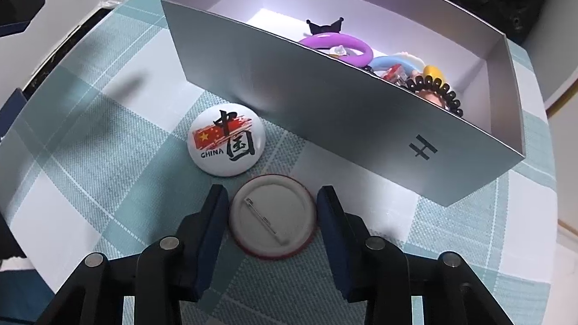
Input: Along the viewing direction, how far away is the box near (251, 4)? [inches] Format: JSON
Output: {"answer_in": 7.5}
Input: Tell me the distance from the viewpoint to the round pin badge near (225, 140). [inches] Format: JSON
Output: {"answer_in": 5.4}
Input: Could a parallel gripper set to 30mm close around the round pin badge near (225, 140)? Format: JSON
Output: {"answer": false}
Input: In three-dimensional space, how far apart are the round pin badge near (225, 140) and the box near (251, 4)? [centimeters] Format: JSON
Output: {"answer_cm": 11.5}
